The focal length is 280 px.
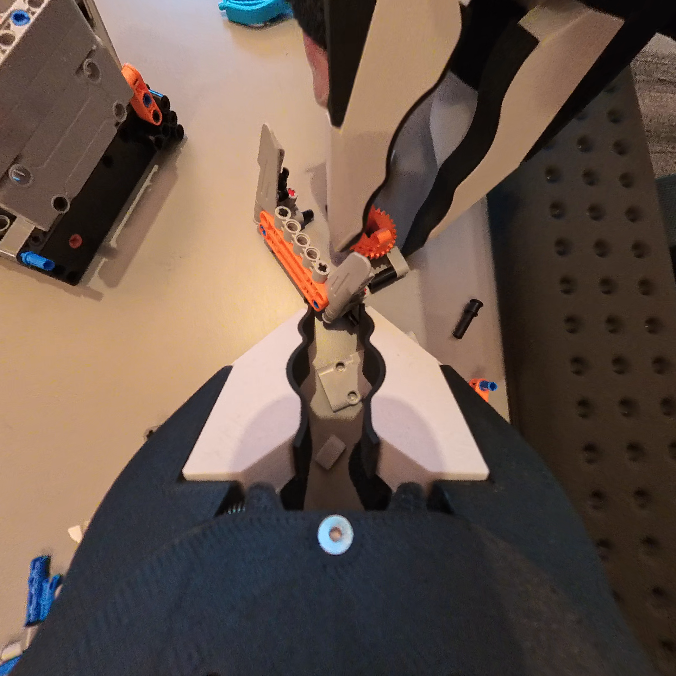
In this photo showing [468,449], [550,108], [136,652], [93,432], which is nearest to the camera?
[136,652]

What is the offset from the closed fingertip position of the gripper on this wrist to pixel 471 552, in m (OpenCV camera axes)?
(0.022, 0.051, -0.105)

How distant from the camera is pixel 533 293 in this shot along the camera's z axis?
0.15 meters

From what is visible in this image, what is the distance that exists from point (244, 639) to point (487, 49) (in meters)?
0.17

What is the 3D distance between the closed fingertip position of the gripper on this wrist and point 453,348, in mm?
69

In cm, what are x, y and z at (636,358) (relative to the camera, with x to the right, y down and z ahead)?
(15.7, 1.1, 14.9)

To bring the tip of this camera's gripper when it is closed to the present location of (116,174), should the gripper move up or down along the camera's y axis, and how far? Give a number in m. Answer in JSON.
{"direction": "up", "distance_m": 0.066}

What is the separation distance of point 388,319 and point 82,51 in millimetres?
163

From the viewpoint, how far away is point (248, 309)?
0.15m

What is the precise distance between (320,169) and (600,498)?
22.6 centimetres

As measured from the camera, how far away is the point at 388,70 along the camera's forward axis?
79 millimetres

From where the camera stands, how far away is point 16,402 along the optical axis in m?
0.14

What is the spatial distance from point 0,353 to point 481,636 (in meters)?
0.21

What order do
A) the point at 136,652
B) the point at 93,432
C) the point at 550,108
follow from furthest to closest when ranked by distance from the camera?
the point at 93,432, the point at 550,108, the point at 136,652

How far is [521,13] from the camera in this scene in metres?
0.09

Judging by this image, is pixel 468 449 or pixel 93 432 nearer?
pixel 468 449

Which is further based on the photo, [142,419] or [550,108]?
[142,419]

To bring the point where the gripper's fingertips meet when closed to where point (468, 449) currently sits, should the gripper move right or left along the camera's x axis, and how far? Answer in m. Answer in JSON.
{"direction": "right", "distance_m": 0.031}

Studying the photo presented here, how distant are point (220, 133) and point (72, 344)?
141mm

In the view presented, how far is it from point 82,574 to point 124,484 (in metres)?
0.02

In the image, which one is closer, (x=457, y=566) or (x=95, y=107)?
(x=457, y=566)

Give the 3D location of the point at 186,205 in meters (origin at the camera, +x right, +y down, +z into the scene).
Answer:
(-0.084, -0.074, 0.157)

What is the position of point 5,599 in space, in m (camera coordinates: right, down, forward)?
(-0.145, 0.114, 0.123)

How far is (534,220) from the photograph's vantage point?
158 millimetres

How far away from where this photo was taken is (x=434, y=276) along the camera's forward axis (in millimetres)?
167

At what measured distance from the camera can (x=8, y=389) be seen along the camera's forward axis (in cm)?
13.5

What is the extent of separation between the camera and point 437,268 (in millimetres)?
167
